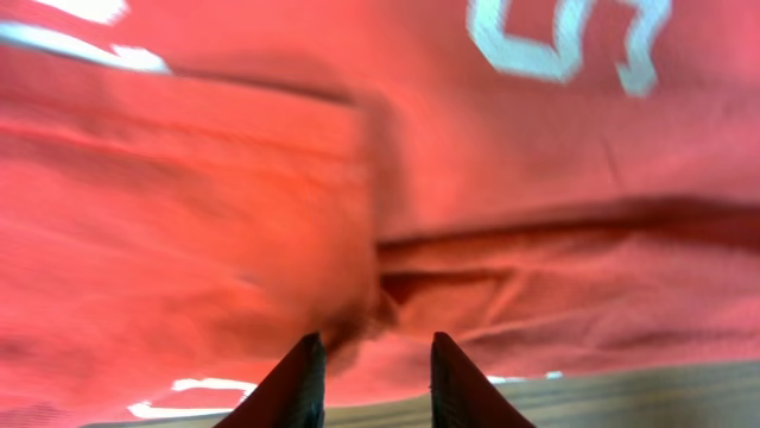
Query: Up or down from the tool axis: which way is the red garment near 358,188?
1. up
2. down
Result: 1.
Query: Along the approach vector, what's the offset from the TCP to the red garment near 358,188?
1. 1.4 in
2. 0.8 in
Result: 2.
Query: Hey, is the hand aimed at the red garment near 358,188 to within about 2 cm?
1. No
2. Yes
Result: 1.
